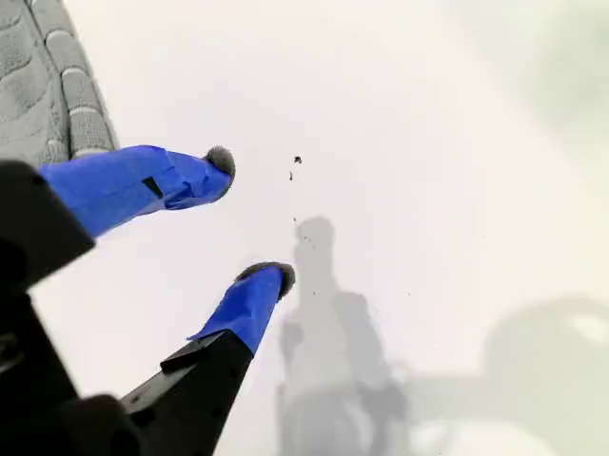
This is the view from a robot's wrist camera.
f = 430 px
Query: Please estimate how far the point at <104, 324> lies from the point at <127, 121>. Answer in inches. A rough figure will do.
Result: Roughly 5 in in a straight line.
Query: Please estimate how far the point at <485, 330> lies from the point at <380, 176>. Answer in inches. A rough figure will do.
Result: Roughly 3 in in a straight line.
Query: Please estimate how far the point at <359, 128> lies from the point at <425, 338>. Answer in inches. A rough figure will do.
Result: Roughly 4 in in a straight line.
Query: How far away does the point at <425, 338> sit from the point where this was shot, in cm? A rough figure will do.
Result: Maybe 18 cm.
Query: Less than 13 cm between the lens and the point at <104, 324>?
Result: no
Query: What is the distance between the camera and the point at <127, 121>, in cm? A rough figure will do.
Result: Depth: 25 cm.
